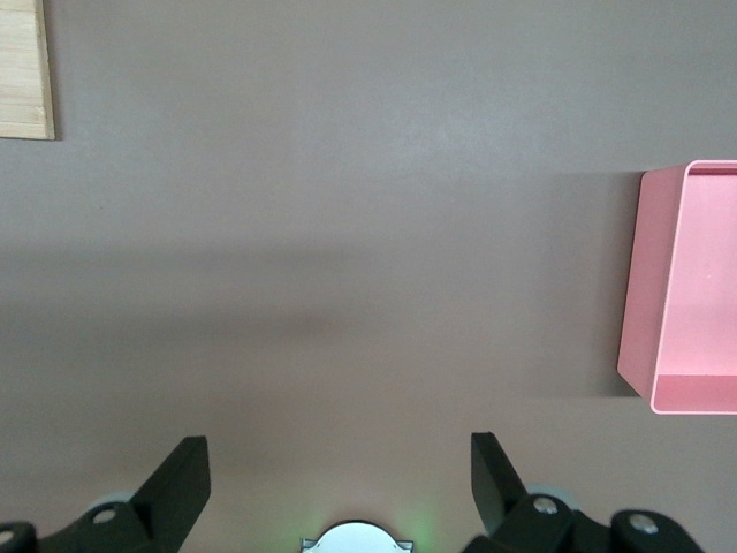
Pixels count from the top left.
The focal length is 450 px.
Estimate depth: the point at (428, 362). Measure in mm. It's roughly 665 millimetres from the lens.
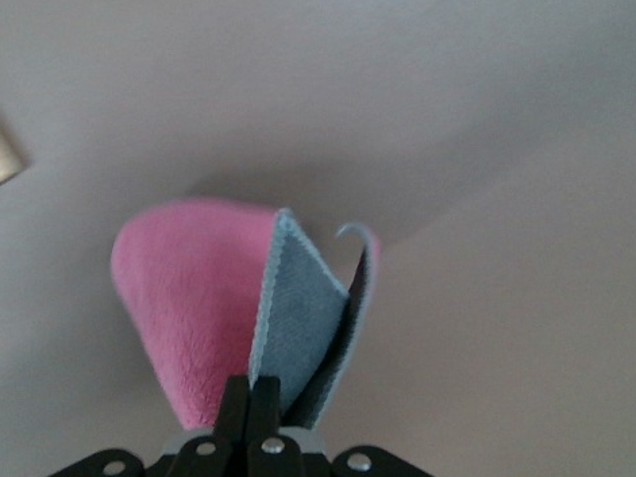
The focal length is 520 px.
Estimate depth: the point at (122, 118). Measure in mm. It's roughly 348 millimetres from the lens.
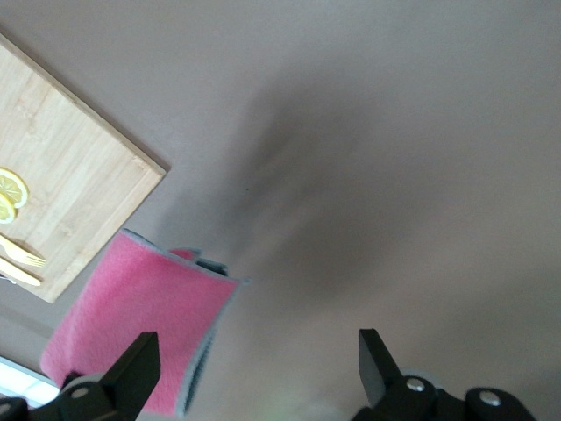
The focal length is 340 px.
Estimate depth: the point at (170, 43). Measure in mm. It's roughly 358 millimetres from the lens.
